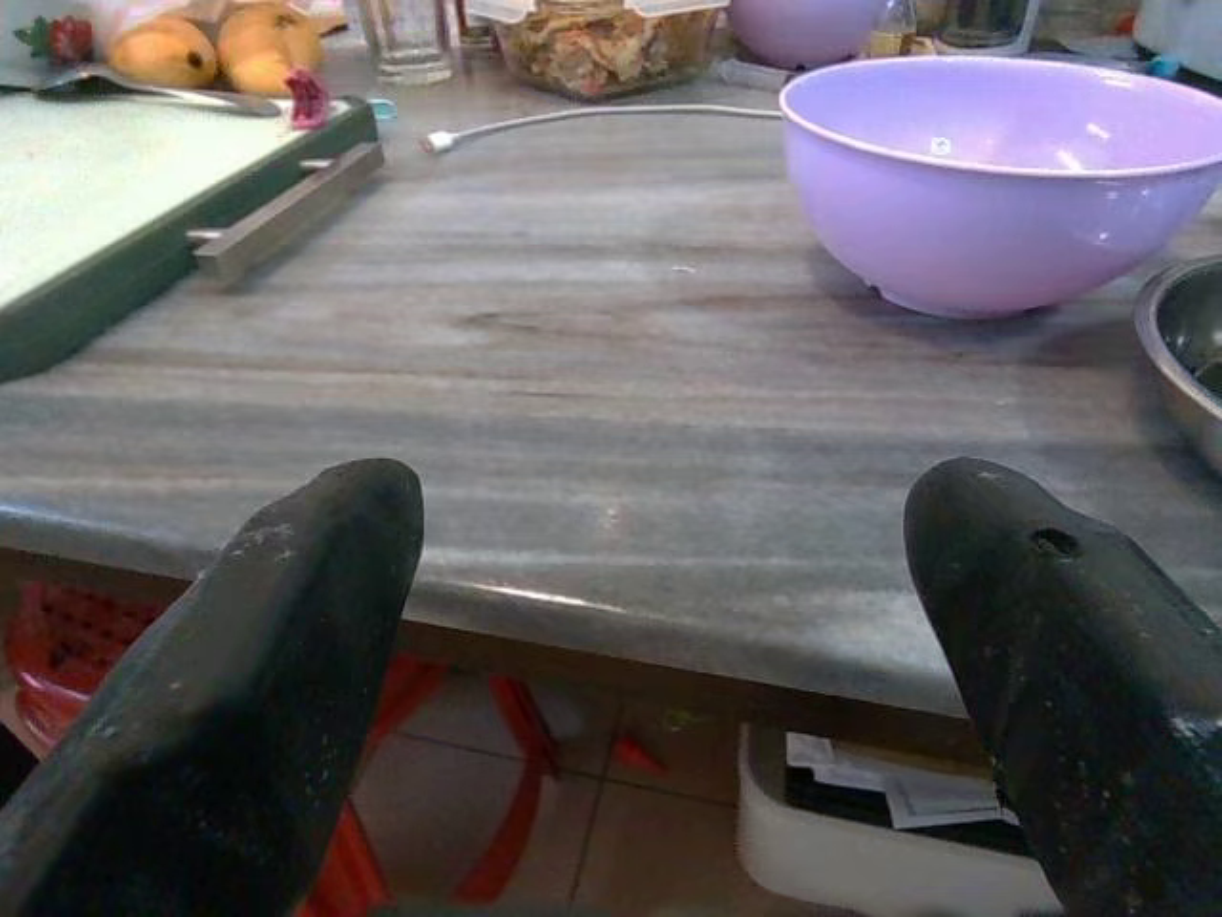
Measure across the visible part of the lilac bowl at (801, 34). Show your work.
Real size ≈ 9.4 cm
Endpoints: (736, 34), (867, 34)
Size in the image = 867 - 736 = 131 px
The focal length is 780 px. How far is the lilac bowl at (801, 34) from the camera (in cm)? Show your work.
Depth = focal length · real size / size in the image = 780 · 9.4 / 131 = 56.0 cm
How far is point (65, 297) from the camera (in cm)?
26.4
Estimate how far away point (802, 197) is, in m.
0.259
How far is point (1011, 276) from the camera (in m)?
0.228
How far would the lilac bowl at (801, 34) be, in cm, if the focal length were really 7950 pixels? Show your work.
Depth = focal length · real size / size in the image = 7950 · 9.4 / 131 = 570.5 cm
